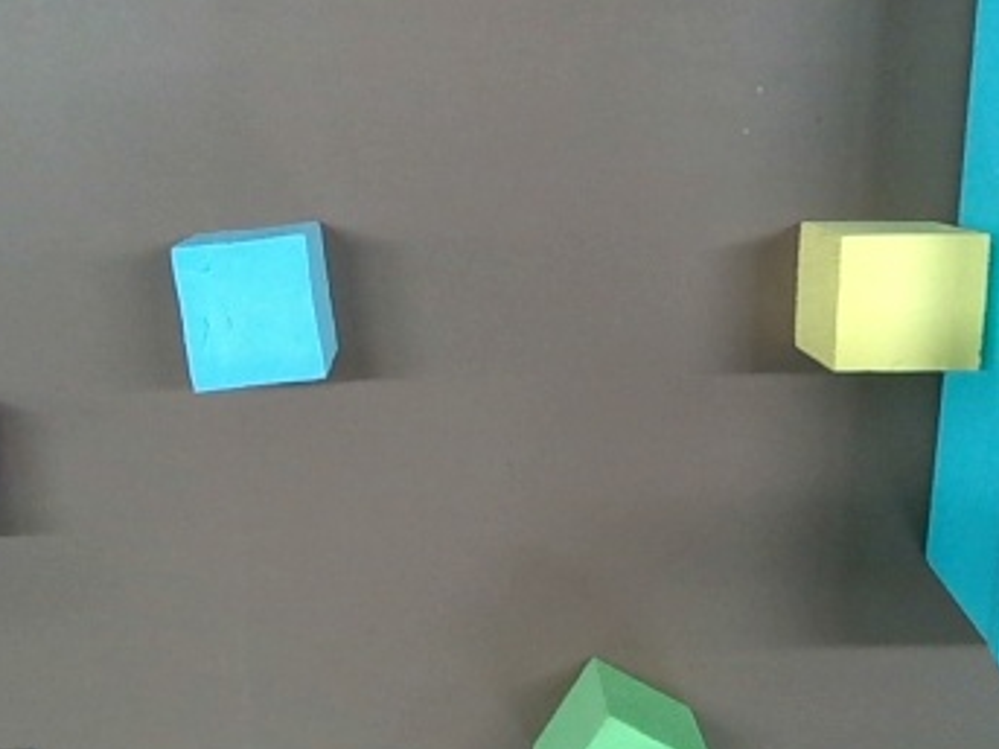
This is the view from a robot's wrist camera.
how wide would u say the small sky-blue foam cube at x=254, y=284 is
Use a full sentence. For the small sky-blue foam cube at x=254, y=284, the width is 6.3 cm.
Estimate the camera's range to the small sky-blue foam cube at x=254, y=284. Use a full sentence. From the look of it, the small sky-blue foam cube at x=254, y=284 is 47.5 cm from the camera.
